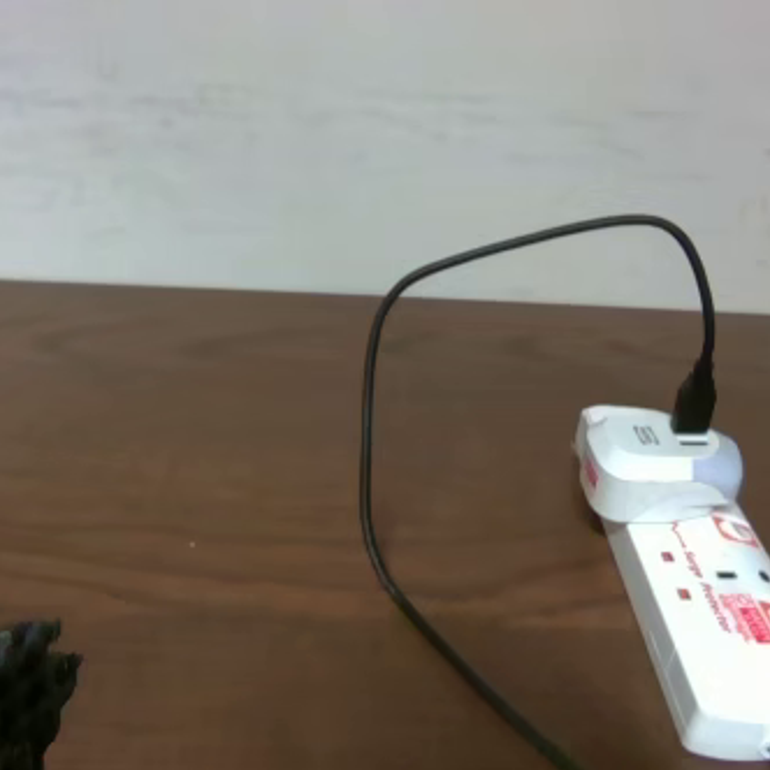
> If the end effector travels 50 cm straight along where it's pointed, does it stop short of the black plug? Reply YES or NO.
NO
> Determine the left-right offset of the black plug from the fingertips. Reply in plain English.
From here, 12.9 cm to the right.
